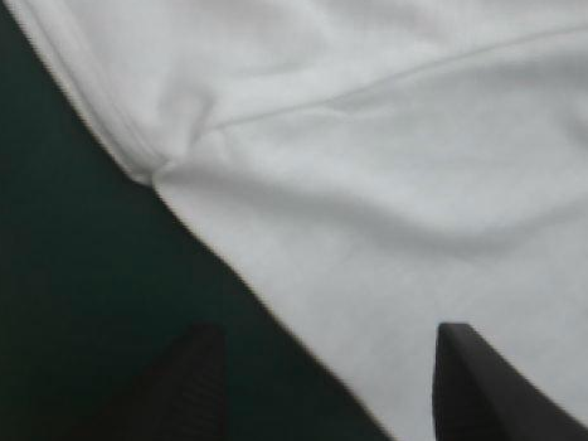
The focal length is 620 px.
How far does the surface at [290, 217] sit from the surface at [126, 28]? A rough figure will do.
6 cm
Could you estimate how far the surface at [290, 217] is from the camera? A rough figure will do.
15 cm
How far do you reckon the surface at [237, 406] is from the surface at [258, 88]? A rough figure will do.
7 cm
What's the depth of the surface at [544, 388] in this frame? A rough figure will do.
16 cm
